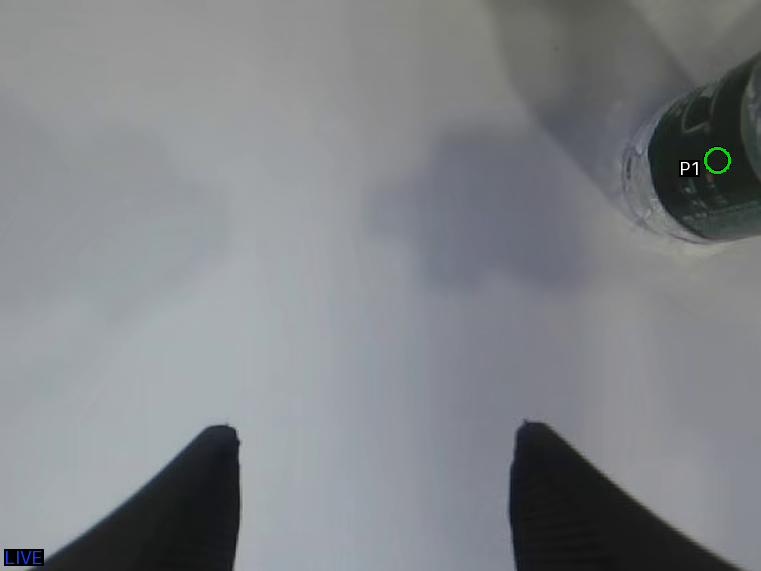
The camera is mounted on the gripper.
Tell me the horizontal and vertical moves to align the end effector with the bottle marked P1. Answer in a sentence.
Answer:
The alignment correction needed for the bottle marked P1 in the gripper's own frame is 10.8 cm right and 3.9 cm up.
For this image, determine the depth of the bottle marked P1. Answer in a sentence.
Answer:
The camera sees the bottle marked P1 at a depth of 20.7 cm.
